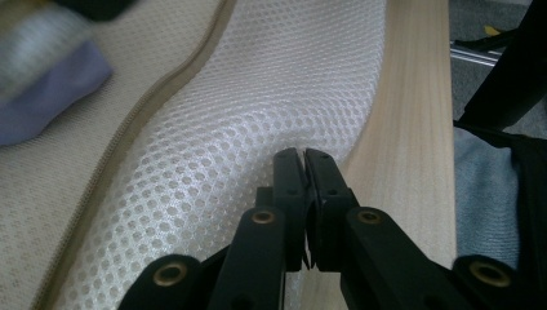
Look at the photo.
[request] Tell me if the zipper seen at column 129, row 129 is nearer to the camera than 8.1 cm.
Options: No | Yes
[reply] No
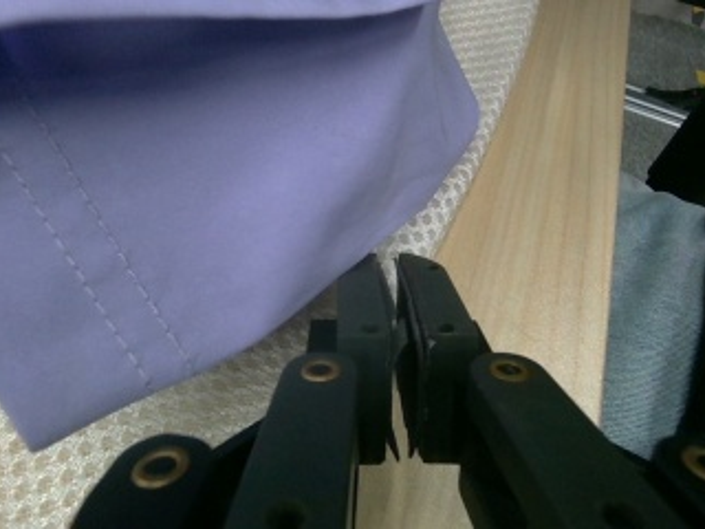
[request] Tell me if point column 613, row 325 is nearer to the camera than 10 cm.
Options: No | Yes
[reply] No
